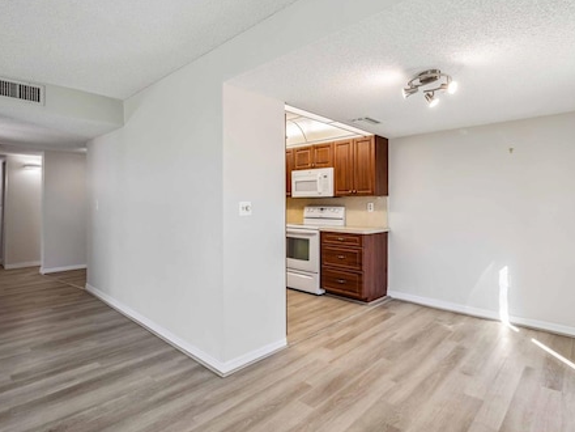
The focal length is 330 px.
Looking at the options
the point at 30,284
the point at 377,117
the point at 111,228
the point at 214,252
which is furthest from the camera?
the point at 30,284

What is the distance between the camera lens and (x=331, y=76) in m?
2.41

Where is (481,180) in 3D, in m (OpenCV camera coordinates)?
(2.29, -0.43, 3.72)

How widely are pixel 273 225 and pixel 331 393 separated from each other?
4.61ft

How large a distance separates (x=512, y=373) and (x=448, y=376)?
52 centimetres

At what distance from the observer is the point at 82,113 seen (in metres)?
3.77

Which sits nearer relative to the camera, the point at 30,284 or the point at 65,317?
the point at 65,317

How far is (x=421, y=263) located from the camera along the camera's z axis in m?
4.32

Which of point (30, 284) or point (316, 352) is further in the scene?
point (30, 284)

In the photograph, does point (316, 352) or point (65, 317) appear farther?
point (65, 317)

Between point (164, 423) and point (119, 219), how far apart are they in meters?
2.72

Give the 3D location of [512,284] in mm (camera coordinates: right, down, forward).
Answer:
(2497, 746, 3542)

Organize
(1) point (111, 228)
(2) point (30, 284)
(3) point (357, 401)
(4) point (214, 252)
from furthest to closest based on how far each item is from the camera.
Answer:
(2) point (30, 284) > (1) point (111, 228) > (4) point (214, 252) > (3) point (357, 401)

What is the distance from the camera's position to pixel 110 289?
4.50 meters

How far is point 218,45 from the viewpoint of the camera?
8.41 feet

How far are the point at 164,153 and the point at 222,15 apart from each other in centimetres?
158

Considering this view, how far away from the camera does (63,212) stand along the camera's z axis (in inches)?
267

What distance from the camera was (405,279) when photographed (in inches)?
177

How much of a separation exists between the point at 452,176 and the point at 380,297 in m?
1.88

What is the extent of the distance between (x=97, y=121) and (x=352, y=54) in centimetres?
319

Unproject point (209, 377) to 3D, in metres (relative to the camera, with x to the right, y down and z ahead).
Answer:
(-0.58, 1.21, 2.63)

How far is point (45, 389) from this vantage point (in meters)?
2.53

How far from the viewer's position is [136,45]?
102 inches
